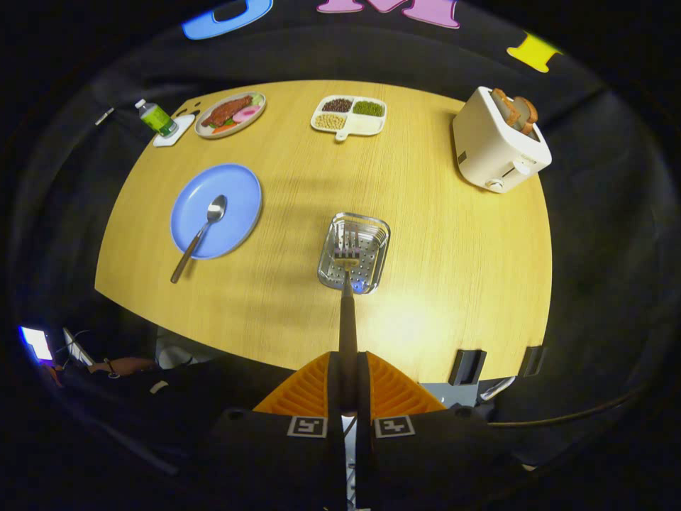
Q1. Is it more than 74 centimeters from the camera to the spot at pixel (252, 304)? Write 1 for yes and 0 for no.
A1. 0

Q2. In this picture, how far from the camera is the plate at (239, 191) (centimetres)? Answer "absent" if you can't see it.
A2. 40.7 centimeters

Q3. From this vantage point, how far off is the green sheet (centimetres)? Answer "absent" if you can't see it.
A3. absent

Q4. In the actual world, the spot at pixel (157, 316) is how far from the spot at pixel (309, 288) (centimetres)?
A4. 37.4 centimeters

